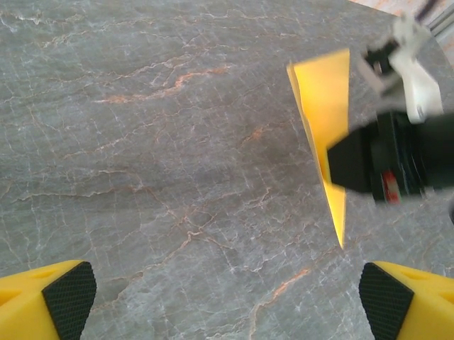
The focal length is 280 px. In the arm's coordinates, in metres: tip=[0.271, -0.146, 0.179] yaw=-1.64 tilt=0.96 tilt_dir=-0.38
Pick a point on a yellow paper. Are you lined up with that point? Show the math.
Yellow paper: at (328, 129)
Going straight down, the gripper lands at: (151, 292)
Gap right in the image ≈ 0.138 m
Gap up in the image ≈ 0.139 m
Image right, in the arm's axes = (cos(yaw), sin(yaw)) = (cos(-1.64), sin(-1.64)) = (-0.069, -0.998)
Image up, in the arm's axes = (-sin(yaw), cos(yaw)) = (0.998, -0.069)
Move = gap right × image right + gap up × image up = 0.138 × (-0.069, -0.998) + 0.139 × (0.998, -0.069) = (0.129, -0.147) m
New position = tip + move = (0.271, -0.146) + (0.129, -0.147) = (0.400, -0.293) m
Length of the move = √(0.129² + (-0.147)²) = 0.196 m
Lined up (within 0.02 m)? 0.196 ≥ 0.02, so no
